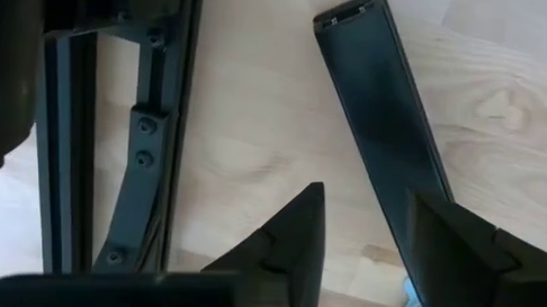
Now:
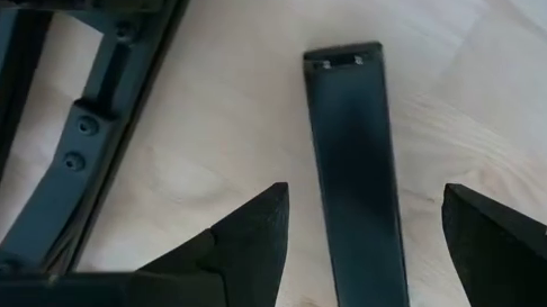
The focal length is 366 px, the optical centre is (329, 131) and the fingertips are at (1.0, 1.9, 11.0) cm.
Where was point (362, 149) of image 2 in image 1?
[384, 92]
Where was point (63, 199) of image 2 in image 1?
[143, 192]
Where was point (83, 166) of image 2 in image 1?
[152, 161]
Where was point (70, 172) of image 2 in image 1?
[143, 169]
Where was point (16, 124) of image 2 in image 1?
[92, 141]
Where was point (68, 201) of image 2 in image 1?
[148, 194]
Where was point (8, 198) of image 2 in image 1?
[102, 204]
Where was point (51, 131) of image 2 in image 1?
[120, 139]
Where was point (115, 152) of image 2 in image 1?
[174, 144]
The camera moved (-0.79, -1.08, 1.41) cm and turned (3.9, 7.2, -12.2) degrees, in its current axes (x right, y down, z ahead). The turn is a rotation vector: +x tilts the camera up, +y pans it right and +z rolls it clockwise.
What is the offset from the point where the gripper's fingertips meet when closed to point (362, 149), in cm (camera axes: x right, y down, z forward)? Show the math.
Same point in image 1: (384, 92)
Lens distortion: small
Corrected for the turn = (384, 92) rotated by (-3.9, -7.2, 12.2) degrees = (342, 125)
Shift in y = 125 - 149 = -24 px
Pixels from centre = 125 - 131 = -6 px
Depth = (focal length × move down - pixels from centre × move ahead) / shift = (366 × (-1.08) - (-6) × 1.41) / (-24) = (-395.28 - (-8.46)) / (-24) = -386.82 / (-24) = 16.1 cm
Right of the camera = (x - centre x) × depth / focal length = (362 - 329) × 16.1 / 366 = 1.5 cm
Down from the camera = (y - centre y) × depth / focal length = (149 - 131) × 16.1 / 366 = 0.8 cm
Offset = (right, down, depth) - fingertips = (1.5, 0.8, 16.1) - (1.0, 1.9, 11.0) = (0.5, -1.1, 5.1) cm
If I closed now, would that point be between the fingertips? no
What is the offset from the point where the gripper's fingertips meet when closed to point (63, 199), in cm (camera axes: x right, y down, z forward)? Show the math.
Same point in image 1: (143, 192)
Lens distortion: small
Corrected for the turn = (143, 192) rotated by (-3.9, -7.2, 12.2) degrees = (66, 174)
Shift in y = 174 - 199 = -25 px
Pixels from centre = 174 - 131 = 43 px
Depth = (focal length × move down - pixels from centre × move ahead) / shift = (366 × (-1.08) - 43 × 1.41) / (-25) = (-395.28 - 60.63) / (-25) = -455.91 / (-25) = 18.2 cm
Right of the camera ≈ -13.4 cm
Down from the camera ≈ 3.5 cm
Offset = (right, down, depth) - fingertips = (-13.4, 3.5, 18.2) - (1.0, 1.9, 11.0) = (-14.4, 1.6, 7.2) cm
If I closed now, would that point be between the fingertips? no
